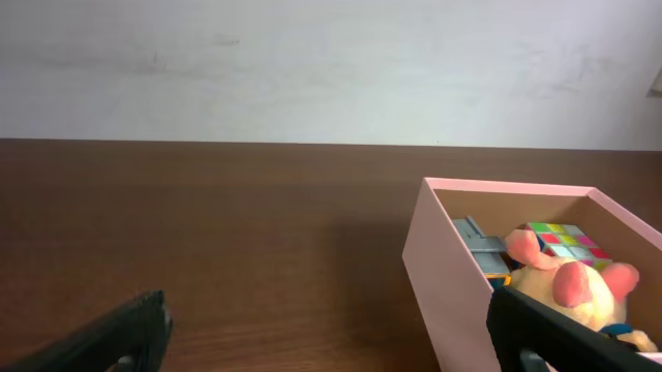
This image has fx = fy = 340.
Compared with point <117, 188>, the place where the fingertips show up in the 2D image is lower.
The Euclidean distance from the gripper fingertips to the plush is 0.22 metres.
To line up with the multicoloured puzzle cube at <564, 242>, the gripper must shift right.
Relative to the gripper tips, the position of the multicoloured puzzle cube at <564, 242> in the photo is higher.
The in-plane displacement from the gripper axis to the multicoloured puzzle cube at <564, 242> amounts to 0.23 metres to the right and 0.12 metres down.
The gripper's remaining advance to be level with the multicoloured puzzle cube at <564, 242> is 0.20 metres.
